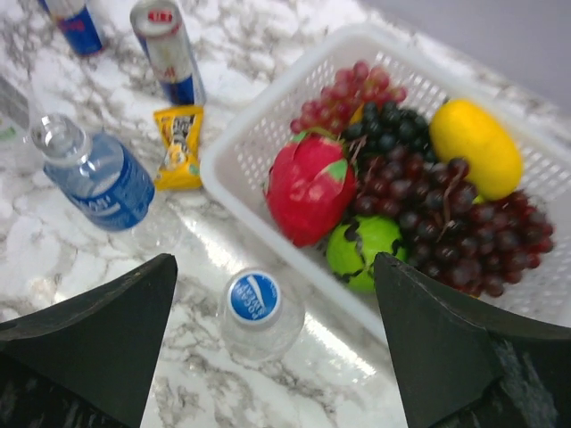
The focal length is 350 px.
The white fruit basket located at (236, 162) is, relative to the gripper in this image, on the left.
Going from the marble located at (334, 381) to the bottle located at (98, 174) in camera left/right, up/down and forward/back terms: 19 cm to the left, 20 cm up and 11 cm back.
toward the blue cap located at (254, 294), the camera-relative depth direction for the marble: closer
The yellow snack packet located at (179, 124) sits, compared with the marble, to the left in the photo.
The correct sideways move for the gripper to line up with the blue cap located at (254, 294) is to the left.
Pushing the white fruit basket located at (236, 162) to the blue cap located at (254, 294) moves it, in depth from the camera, closer
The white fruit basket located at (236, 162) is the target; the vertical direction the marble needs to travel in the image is up.
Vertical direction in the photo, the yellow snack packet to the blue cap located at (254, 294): down.
